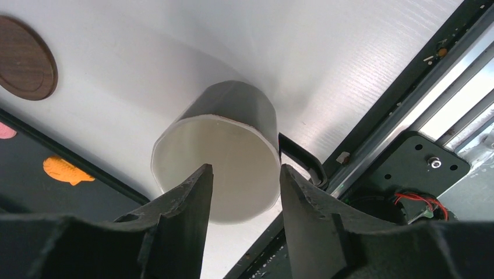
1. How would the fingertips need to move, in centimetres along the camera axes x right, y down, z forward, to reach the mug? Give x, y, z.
(-2.2, -2.1, 7.5)
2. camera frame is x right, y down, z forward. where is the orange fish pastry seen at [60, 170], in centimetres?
(-24.2, 3.9, 31.9)
